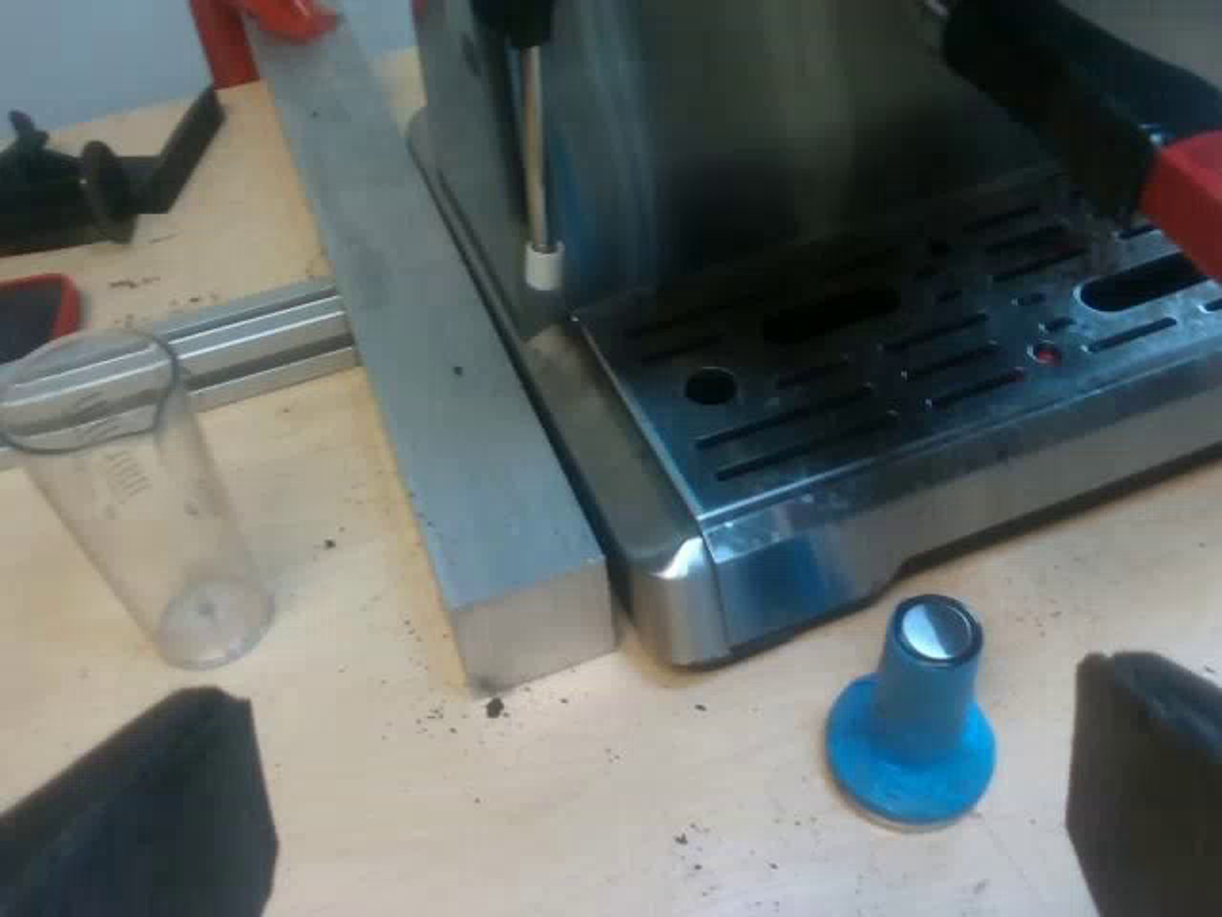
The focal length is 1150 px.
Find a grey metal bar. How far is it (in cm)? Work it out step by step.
Location: (430, 363)
Edges: (362, 359), (490, 315)
Apparent span = √((490 − 362)² + (359 − 315)²) = 135 px
True span ≈ 5.1 cm
Distance from the camera = focal length × true span / apparent span = 1150 × 5.1 / 135 = 43.4 cm
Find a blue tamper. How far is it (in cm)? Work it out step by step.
Location: (913, 719)
Edges: (831, 709), (982, 709)
Apparent span = 982 − 831 = 151 px
True span ≈ 4.5 cm
Distance from the camera = focal length × true span / apparent span = 1150 × 4.5 / 151 = 34.3 cm
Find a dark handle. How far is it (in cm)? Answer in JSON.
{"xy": [1060, 96], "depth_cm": 25.5}
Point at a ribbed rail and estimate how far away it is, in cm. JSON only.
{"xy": [249, 335], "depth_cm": 47.9}
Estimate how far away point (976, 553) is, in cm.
41.2
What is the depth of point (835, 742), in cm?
35.5
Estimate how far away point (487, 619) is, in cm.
36.0
